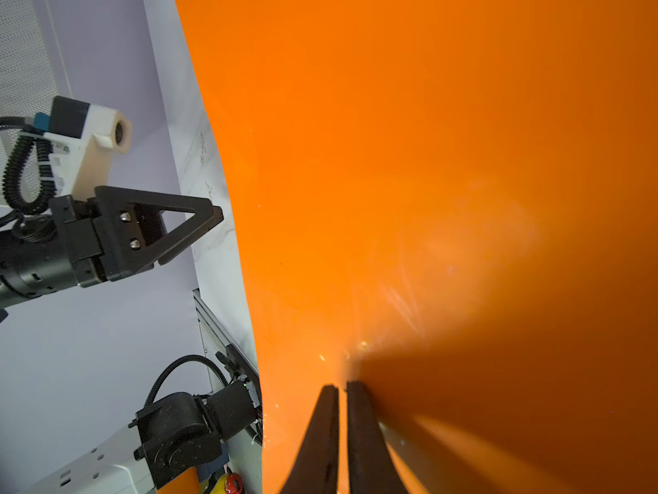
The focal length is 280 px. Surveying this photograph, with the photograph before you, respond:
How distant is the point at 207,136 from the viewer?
1.197 ft

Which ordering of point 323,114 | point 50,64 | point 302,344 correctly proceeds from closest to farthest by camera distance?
point 323,114, point 302,344, point 50,64

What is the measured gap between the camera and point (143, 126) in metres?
0.522

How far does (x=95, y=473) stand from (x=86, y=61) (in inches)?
21.41

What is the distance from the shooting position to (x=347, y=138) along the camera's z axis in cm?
7.6

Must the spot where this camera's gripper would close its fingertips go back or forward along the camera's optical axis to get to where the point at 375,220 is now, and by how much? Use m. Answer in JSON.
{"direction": "back", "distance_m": 0.019}

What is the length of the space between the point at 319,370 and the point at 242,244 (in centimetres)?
5.9

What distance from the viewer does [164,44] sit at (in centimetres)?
41.9

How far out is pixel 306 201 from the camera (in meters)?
0.094

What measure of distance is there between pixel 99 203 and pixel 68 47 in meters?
0.418

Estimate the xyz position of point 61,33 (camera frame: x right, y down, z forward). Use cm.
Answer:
(-40.7, -30.4, 43.3)

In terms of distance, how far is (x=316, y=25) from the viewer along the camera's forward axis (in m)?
0.077

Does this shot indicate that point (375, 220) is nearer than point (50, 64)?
Yes

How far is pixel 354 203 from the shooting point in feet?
0.263

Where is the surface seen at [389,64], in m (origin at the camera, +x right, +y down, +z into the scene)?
(0.014, -0.040, 0.063)

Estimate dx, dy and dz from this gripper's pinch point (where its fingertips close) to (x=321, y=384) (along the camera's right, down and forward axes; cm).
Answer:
(-0.6, 0.2, 1.4)

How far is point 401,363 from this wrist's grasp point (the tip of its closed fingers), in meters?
0.026

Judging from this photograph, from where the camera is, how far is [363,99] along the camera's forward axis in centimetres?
7.0

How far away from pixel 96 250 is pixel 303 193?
0.201 m

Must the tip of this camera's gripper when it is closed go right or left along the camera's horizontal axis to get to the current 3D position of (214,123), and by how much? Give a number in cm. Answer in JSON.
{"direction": "left", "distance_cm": 5.1}

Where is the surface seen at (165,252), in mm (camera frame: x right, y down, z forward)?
(-132, 4, 234)

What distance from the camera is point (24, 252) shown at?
221 millimetres

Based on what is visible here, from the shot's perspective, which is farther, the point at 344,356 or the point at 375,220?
the point at 344,356

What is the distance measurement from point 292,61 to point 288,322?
0.292ft

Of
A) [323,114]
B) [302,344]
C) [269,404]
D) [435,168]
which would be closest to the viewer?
[435,168]

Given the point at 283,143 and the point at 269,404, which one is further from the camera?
the point at 269,404
